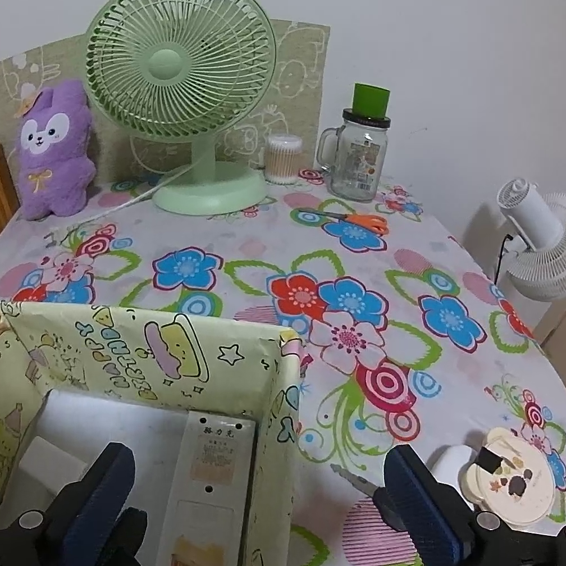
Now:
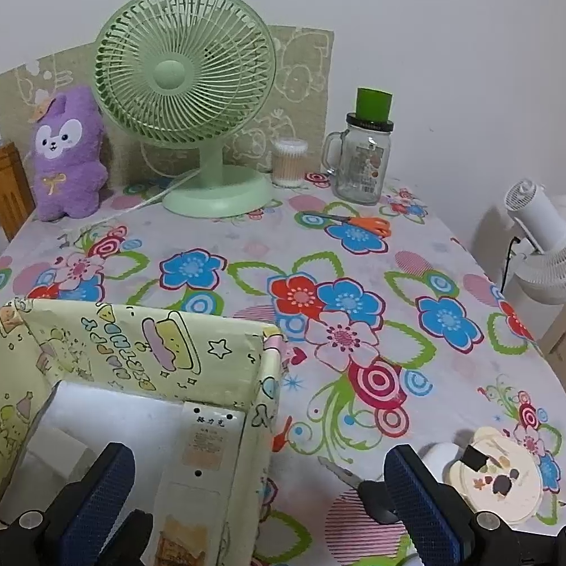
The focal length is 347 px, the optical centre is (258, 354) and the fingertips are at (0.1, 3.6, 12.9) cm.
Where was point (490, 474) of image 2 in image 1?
[505, 476]
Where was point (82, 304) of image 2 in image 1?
[75, 306]
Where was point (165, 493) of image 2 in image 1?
[175, 512]
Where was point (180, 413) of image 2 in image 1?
[185, 424]
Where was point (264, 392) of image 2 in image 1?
[288, 403]
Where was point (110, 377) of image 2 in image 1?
[107, 386]
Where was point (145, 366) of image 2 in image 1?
[146, 374]
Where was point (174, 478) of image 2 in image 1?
[184, 495]
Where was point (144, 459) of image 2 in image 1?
[145, 472]
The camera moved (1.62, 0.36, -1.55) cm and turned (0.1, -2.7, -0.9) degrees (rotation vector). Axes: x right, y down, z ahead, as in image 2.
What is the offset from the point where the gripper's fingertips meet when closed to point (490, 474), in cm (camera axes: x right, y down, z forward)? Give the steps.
In image 1: (505, 476)
Lens distortion: too large to triangulate
Estimated depth ≈ 19.0 cm
Right of the camera ≈ 16.0 cm
Down from the camera ≈ 8.3 cm
From the fingertips = (right, down, depth) − fingertips = (16.0, 8.3, 19.0) − (0.1, 3.6, 12.9) = (15.9, 4.7, 6.1) cm
Between the fingers? no
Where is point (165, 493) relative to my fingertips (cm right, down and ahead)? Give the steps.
In image 1: (175, 512)
Lens distortion: noticeable, but triangulation still works here
With the camera's turn undone = (175, 512) rotated by (-0.1, 2.7, 0.9) degrees = (190, 510)
Shift in x = 190 − 165 = 25 px
Pixels from centre = 190 − 258 = -68 px
Depth = (focal length × move right − pixels from centre × move ahead) / shift = (347 × 1.62 − (-68) × (-1.55)) / 25 = (562.14 − 105.4) / 25 = 456.74 / 25 = 18.3 cm
Right of the camera ≈ -5.3 cm
Down from the camera ≈ 8.0 cm
From the fingertips = (right, down, depth) − fingertips = (-5.3, 8.0, 18.3) − (0.1, 3.6, 12.9) = (-5.4, 4.4, 5.4) cm
Between the fingers? no
